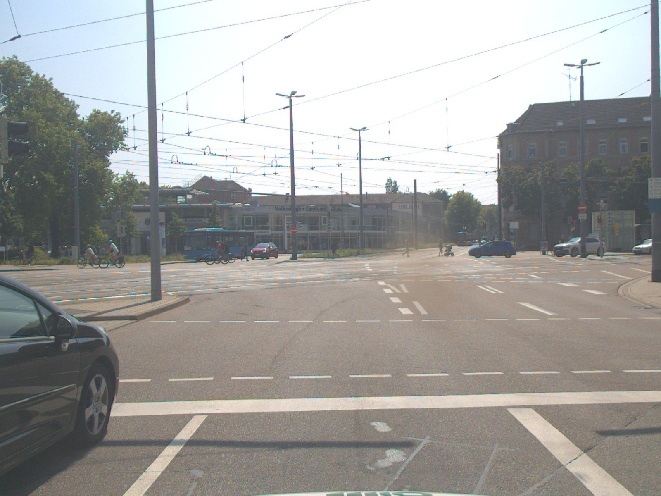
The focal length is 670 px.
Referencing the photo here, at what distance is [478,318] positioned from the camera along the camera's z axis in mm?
14244

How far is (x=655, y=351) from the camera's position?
9697 millimetres

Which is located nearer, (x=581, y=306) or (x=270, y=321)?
(x=270, y=321)

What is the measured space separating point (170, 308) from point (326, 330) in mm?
4934

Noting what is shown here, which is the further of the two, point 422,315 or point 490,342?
point 422,315

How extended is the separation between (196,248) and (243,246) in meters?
6.61

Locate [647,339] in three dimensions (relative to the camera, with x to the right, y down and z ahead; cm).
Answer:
(527, 145, 1101)

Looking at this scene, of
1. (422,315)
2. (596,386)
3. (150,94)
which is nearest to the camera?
(596,386)

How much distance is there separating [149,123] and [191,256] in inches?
1891

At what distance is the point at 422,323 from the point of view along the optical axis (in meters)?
13.4

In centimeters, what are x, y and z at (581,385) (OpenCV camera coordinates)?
(278, 145, 733)

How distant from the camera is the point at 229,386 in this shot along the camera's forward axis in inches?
287

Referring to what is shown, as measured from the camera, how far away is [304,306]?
16.8 m

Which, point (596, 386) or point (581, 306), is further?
point (581, 306)

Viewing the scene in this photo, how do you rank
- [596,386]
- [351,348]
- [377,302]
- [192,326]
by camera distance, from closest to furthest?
[596,386], [351,348], [192,326], [377,302]

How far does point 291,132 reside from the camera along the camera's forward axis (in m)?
58.2

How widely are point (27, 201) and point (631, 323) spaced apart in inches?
2563

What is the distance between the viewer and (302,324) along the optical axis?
1323 cm

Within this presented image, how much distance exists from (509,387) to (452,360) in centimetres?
191

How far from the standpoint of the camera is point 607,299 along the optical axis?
738 inches

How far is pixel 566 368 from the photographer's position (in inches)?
329

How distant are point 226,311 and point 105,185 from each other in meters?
65.9

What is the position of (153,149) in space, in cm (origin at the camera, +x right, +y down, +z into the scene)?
(-443, -234, 1675)
